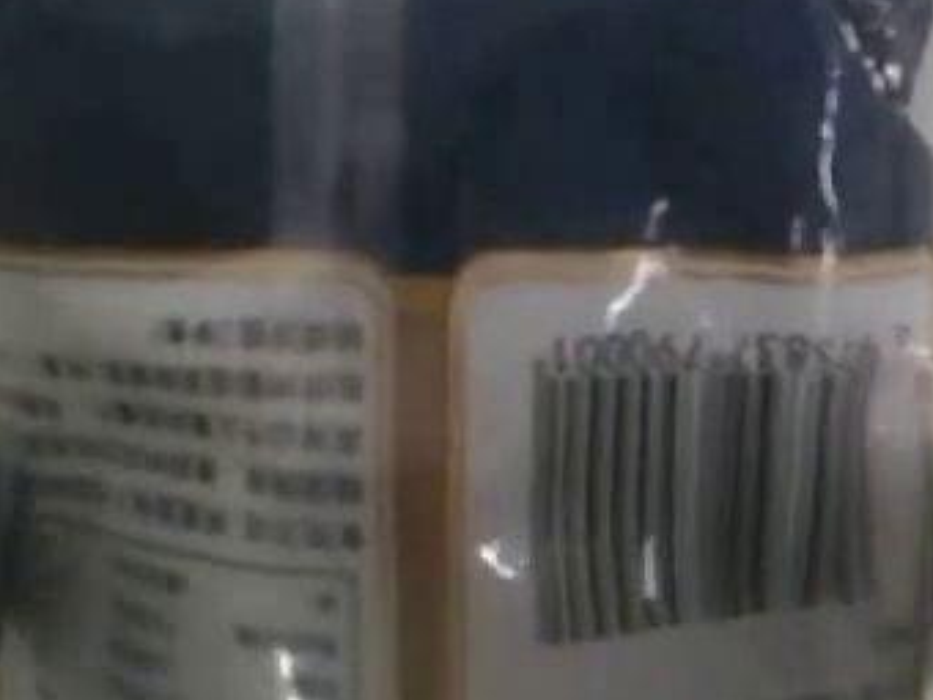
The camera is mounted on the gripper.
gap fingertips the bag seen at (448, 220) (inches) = 1.3
